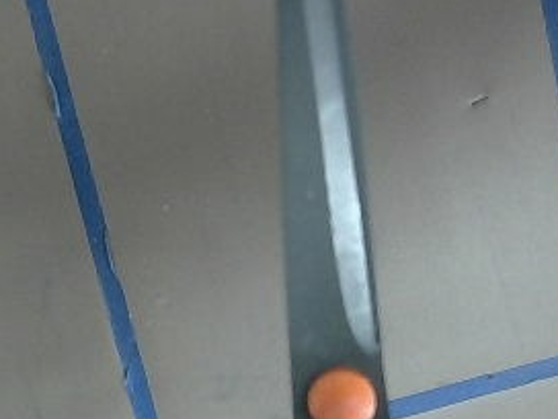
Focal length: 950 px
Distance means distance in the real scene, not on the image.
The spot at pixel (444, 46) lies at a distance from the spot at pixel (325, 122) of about 0.344 m.
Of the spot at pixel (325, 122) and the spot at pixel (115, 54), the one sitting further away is the spot at pixel (115, 54).
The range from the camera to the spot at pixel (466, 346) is 0.469 m.
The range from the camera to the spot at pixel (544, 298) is 0.474 m.
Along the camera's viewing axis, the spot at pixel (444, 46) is 0.470 m out.
